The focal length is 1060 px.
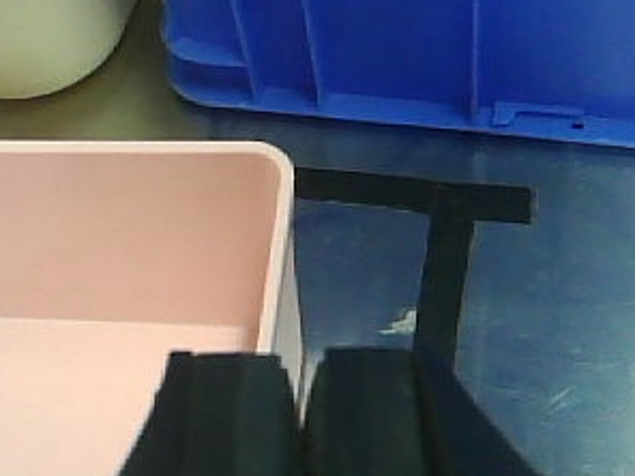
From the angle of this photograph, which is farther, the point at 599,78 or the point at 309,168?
the point at 309,168

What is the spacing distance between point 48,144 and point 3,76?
14.9 centimetres

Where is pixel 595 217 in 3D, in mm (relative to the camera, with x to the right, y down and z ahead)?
(108, -8, 420)

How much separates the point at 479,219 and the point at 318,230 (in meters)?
0.06

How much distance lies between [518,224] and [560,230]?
0.65 inches

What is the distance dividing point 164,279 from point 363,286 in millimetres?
80

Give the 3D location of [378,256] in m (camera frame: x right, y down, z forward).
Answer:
(0.024, 0.007, 0.420)

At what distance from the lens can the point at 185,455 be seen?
0.10 meters

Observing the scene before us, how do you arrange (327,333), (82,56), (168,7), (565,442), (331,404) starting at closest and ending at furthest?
1. (331,404)
2. (565,442)
3. (327,333)
4. (168,7)
5. (82,56)

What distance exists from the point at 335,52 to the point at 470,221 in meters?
0.09

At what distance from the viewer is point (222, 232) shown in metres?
0.35

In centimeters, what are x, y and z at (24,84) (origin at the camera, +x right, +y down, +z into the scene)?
(-13.1, -6.9, 47.0)

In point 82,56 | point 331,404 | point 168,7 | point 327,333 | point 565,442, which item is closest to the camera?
point 331,404

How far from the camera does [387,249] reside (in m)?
0.42

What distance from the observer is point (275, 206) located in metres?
0.34

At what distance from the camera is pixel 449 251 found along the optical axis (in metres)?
0.42

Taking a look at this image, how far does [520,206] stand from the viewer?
427 mm

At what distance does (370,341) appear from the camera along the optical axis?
1.306ft

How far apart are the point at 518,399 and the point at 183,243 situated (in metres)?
0.13

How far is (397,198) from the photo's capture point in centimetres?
43.6

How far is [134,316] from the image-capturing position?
400 mm

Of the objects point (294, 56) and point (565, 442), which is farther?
point (294, 56)

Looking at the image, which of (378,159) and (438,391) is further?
(378,159)
